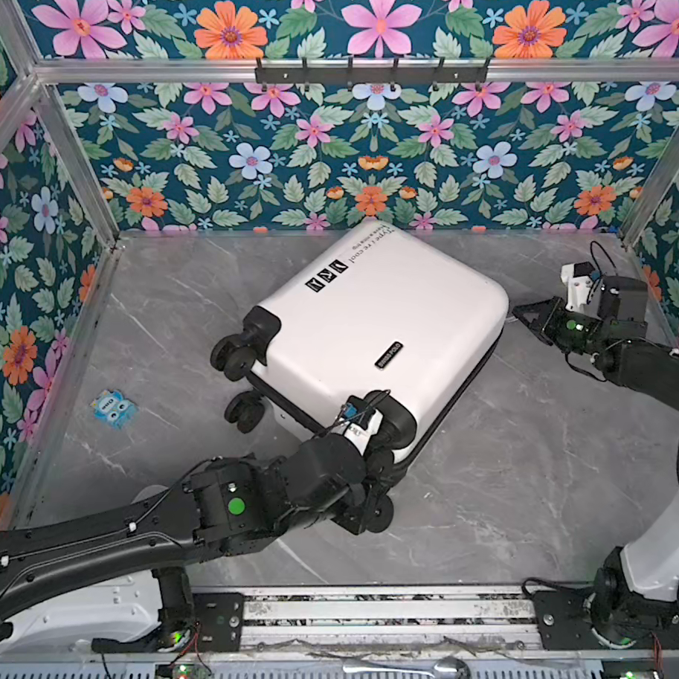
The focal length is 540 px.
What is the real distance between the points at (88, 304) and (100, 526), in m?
0.785
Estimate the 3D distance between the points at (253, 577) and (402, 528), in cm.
23.3
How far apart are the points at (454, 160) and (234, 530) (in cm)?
84.8
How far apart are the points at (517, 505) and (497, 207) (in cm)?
63.1
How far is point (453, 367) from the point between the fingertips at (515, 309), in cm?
23.8
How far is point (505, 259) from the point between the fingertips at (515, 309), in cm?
25.0
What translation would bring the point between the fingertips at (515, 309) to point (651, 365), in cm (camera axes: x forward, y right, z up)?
-30.6, 6.6, -5.3
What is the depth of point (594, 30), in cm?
90.6
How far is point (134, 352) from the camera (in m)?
1.030
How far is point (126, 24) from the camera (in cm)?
89.3
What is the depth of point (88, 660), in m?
0.721
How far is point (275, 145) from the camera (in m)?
1.088
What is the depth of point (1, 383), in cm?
90.4
